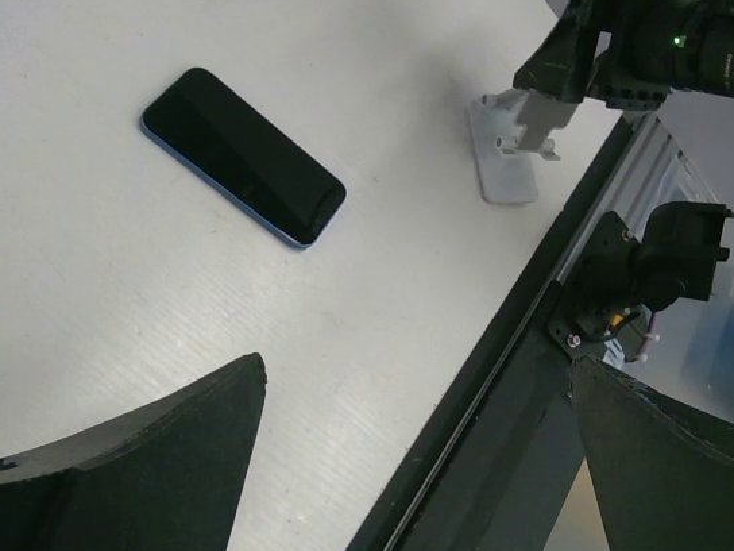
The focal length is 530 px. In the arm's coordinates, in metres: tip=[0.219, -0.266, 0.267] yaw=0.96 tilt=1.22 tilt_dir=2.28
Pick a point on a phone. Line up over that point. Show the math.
Phone: pixel (205, 124)
Spot straight below the gripper: (209, 410)
Error right in the image: about -0.026 m
Error up in the image: about 0.201 m
Image right, in the arm's axes = (cos(yaw), sin(yaw)) = (cos(0.96), sin(0.96)) = (0.574, 0.819)
Image up, in the arm's axes = (-sin(yaw), cos(yaw)) = (-0.819, 0.574)
Move = error right * image right + error up * image up = -0.026 * (0.574, 0.819) + 0.201 * (-0.819, 0.574) = (-0.180, 0.094) m
Target = tip + move = (0.219, -0.266) + (-0.180, 0.094) = (0.039, -0.172) m
Length of the move = sqrt((-0.180)^2 + 0.094^2) = 0.203 m
Lined up to begin with (within 0.02 m)? 0.203 >= 0.02, so no
